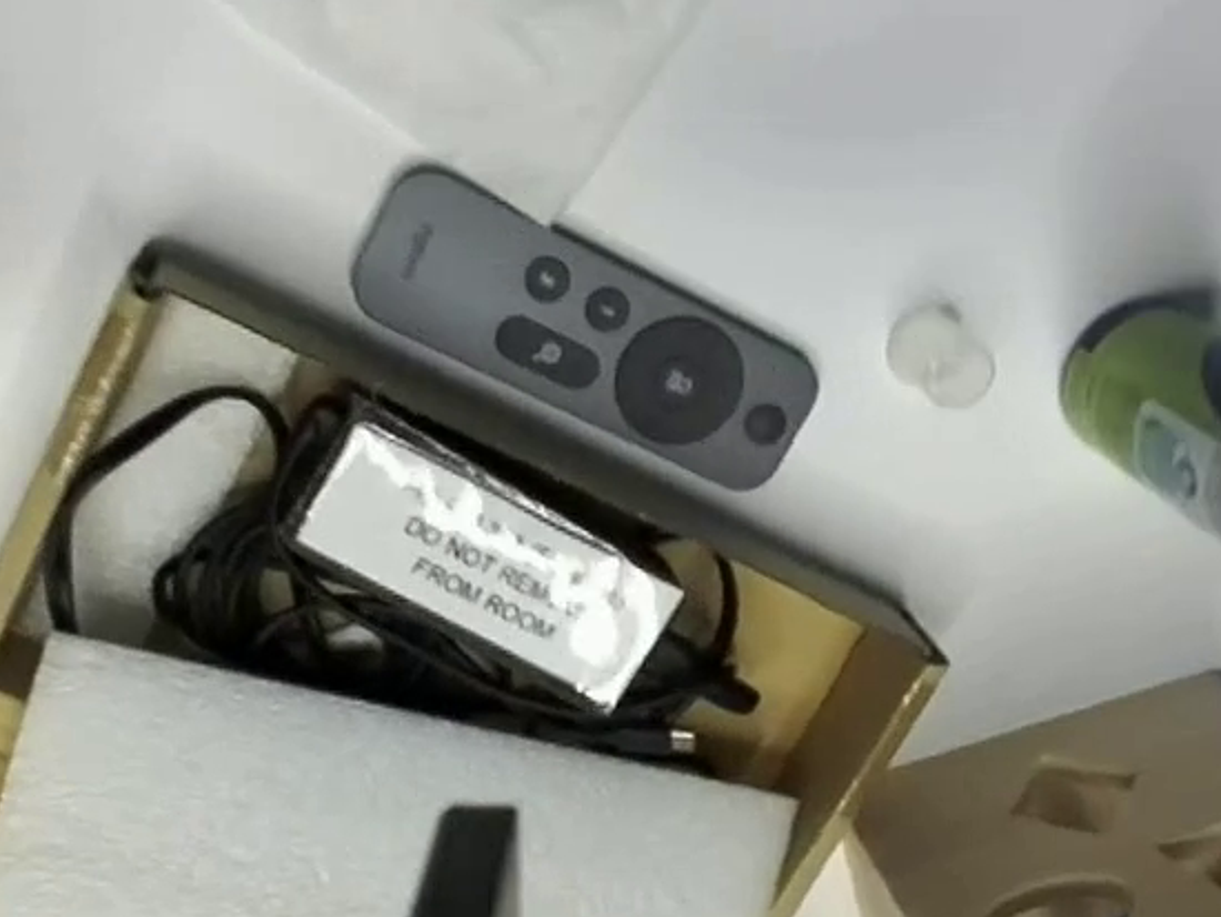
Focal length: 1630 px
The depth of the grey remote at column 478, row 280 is 46.3 cm.
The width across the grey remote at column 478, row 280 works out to 4.6 cm.
